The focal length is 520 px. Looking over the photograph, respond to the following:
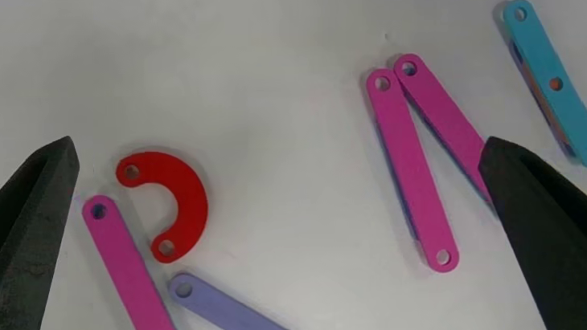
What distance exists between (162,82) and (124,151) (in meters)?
0.049

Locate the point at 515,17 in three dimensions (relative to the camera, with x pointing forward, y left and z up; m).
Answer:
(0.348, -0.140, 0.094)

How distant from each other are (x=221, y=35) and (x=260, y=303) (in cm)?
16.8

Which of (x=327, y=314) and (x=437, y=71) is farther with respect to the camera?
(x=437, y=71)

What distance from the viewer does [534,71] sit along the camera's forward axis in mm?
345

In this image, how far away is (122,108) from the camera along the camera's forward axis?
0.311 meters

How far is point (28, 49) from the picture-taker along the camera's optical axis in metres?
0.306

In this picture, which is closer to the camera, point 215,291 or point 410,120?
point 215,291

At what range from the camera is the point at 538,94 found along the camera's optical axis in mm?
349

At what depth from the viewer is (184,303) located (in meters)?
0.301

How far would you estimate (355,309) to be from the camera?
323 mm

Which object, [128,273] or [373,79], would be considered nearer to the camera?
[128,273]

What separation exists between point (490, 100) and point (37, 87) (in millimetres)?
287

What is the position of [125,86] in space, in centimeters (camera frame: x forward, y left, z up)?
(31.3, 10.4, 4.9)

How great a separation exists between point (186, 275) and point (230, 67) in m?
0.131

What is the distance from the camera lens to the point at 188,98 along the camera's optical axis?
12.53 inches

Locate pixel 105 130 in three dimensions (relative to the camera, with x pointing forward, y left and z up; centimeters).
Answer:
(30.8, 11.5, 2.1)

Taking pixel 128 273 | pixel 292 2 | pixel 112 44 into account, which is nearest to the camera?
pixel 128 273

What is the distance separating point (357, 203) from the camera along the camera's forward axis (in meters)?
0.329

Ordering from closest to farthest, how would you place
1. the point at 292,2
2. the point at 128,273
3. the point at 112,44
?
the point at 128,273 < the point at 112,44 < the point at 292,2

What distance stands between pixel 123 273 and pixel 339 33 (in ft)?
0.656

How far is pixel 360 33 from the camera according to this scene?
340mm

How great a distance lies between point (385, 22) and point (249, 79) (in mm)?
96
